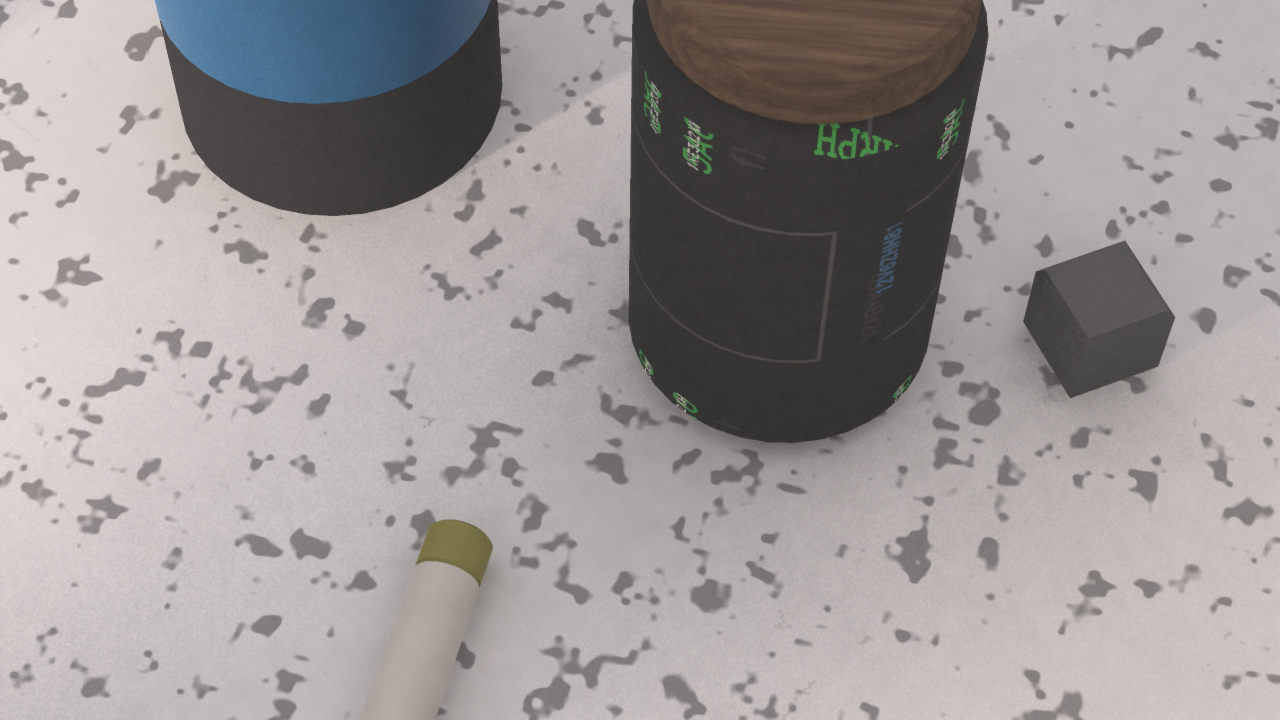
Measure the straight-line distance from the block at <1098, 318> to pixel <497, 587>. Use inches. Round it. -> 5 in.
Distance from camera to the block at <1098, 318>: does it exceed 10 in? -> Yes.
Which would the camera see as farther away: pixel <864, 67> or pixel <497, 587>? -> Pixel <497, 587>.
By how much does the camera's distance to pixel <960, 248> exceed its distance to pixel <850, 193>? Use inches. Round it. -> 4 in.
